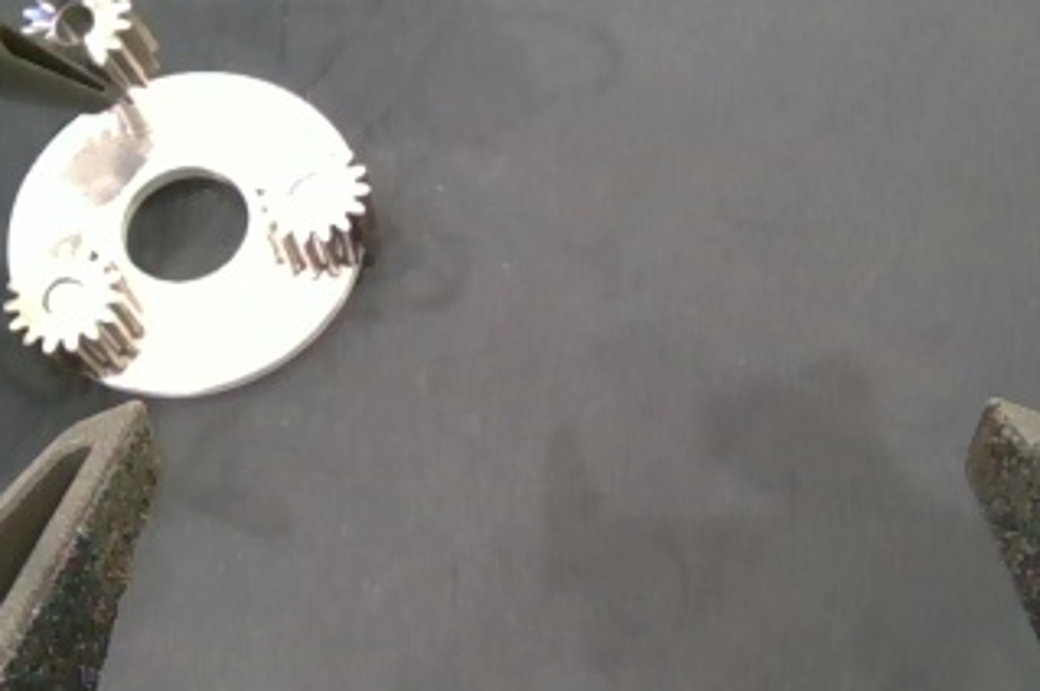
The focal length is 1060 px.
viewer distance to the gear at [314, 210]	386 mm
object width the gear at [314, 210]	37 mm
